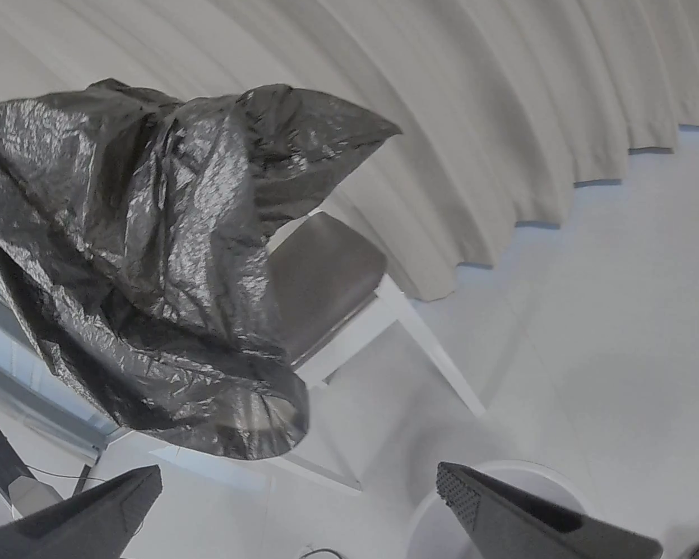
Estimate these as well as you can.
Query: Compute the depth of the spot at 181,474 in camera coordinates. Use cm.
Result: approx. 100.5 cm
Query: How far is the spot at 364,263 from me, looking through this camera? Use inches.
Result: approx. 13.6 in
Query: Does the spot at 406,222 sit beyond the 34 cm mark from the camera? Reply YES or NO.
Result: YES
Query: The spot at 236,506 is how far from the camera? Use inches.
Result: approx. 28.0 in
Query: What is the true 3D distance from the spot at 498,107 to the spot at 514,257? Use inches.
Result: approx. 15.3 in
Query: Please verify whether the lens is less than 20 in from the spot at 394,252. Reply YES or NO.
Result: NO
